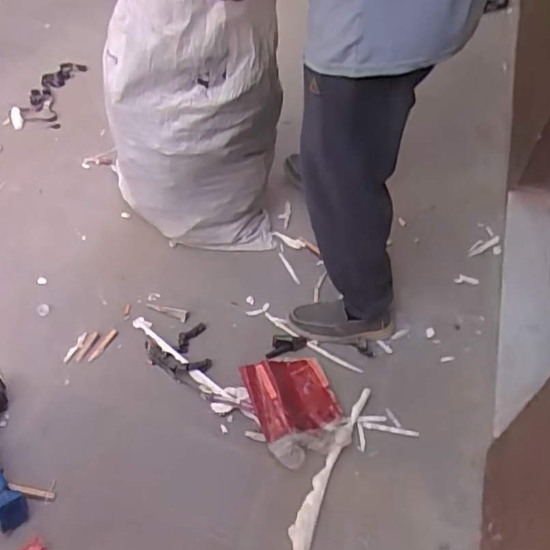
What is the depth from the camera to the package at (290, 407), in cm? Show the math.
Opposite edges: (259, 361), (301, 465)
True size across the view ~ 28.0 cm
Apparent size = sqrt((301 - 259)**2 + (465 - 361)**2) = 112 px
Focal length ~ 540 px
Distance from the camera = focal length * true size / apparent size = 540 * 28.0 / 112 = 135.0 cm
